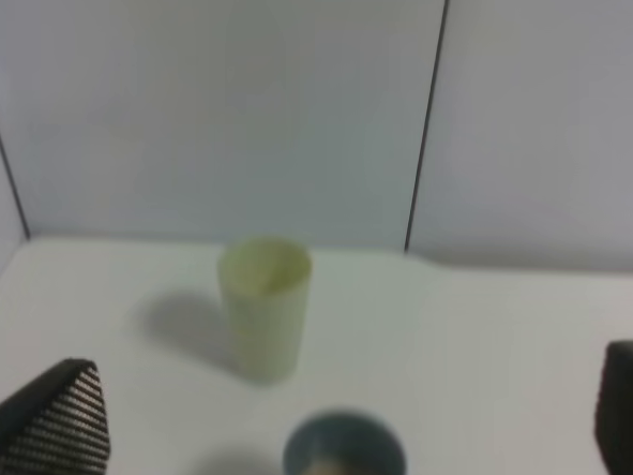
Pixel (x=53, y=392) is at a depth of 0.105 m.
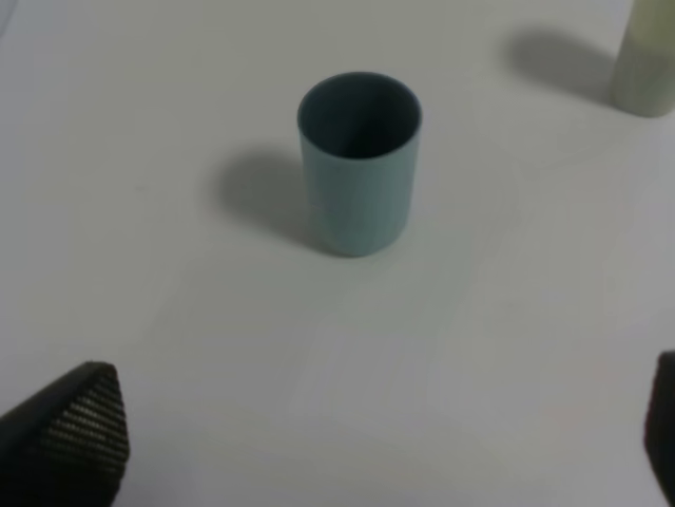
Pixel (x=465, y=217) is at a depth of 0.401 m.
